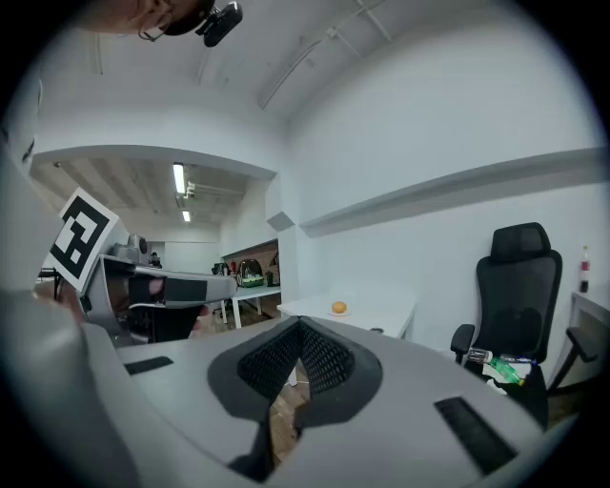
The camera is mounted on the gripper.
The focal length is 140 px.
Depth of the surface at column 254, row 131 from the viewer?
1. 1.5 metres
2. 3.1 metres
3. 6.3 metres

1

I'm wondering how far the surface at column 278, row 261 is from the food at column 338, row 308.
1. 4.6 metres
2. 1.3 metres
3. 2.5 metres
4. 0.7 metres

2

Estimate depth: the food at column 338, row 308.
1. 0.8 metres
2. 0.4 metres

1

depth of the surface at column 203, row 242
1. 5.2 metres
2. 1.3 metres
3. 2.7 metres

1

Compute the depth of the surface at column 201, row 212 in camera coordinates.
1. 8.3 metres
2. 2.3 metres
3. 4.4 metres

3

Depth to the surface at column 344, row 139, please.
1. 0.6 metres
2. 1.9 metres
3. 0.4 metres
4. 1.1 metres

4

Which one is closer up, the surface at column 219, row 308 or the surface at column 278, row 261?
1. the surface at column 278, row 261
2. the surface at column 219, row 308

1

